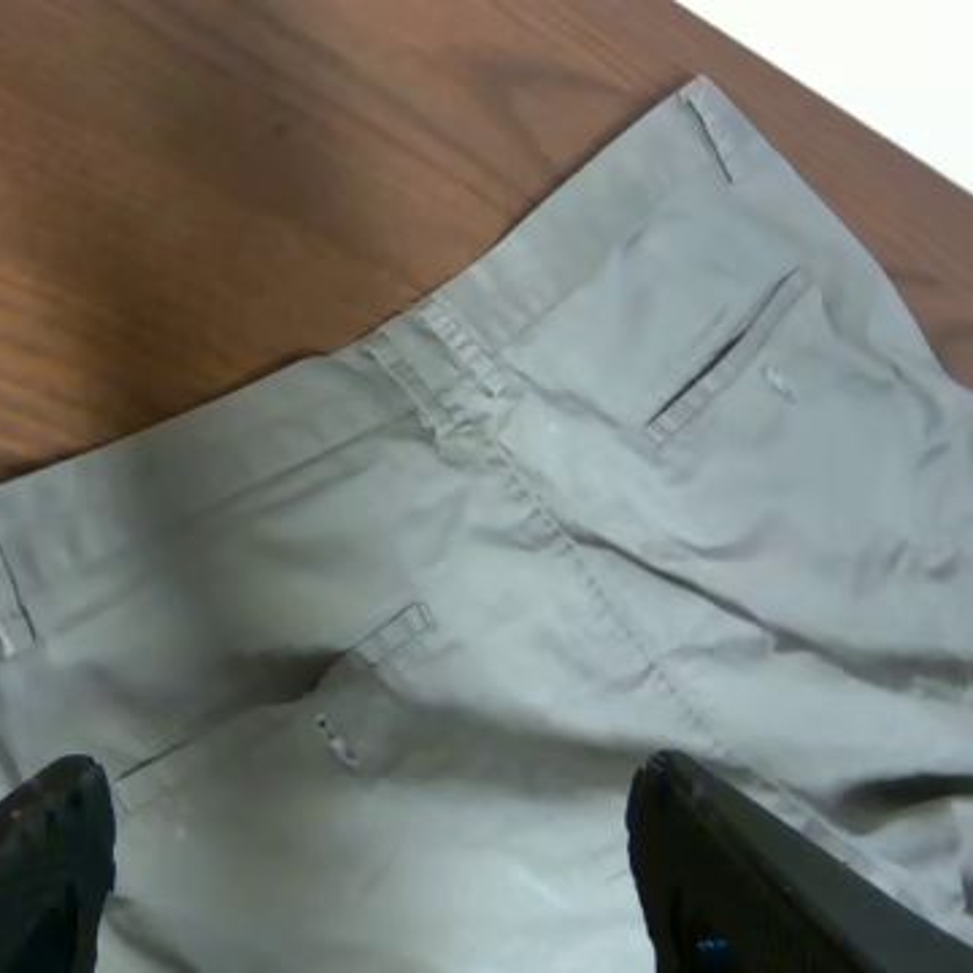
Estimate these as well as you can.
Question: Lateral offset, tool tip to the shorts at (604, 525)? Measure in cm.
Answer: 9.9 centimeters to the right.

Question: What's the depth of the shorts in this frame? Measure in cm.
Answer: About 38.0 centimeters.

